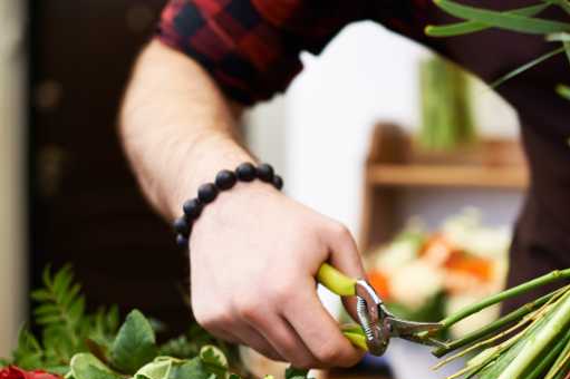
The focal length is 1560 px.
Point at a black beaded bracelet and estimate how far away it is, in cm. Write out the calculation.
Location: (215, 191)
Edges: (174, 225), (268, 164)
Size in the image = sqrt((268 - 174)^2 + (225 - 164)^2) = 112 px
Physical size: about 8.2 cm
Distance = focal length * physical size / size in the image = 1560 * 8.2 / 112 = 114.2 cm
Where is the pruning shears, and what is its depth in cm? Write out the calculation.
Location: (375, 314)
Edges: (317, 273), (440, 345)
Size in the image = sqrt((440 - 317)^2 + (345 - 273)^2) = 143 px
Physical size: about 9.8 cm
Distance = focal length * physical size / size in the image = 1560 * 9.8 / 143 = 106.9 cm
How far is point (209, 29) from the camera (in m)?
1.361
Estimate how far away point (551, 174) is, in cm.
144.6
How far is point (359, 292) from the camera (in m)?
1.071
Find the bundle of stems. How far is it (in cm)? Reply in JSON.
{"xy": [539, 373], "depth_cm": 102.1}
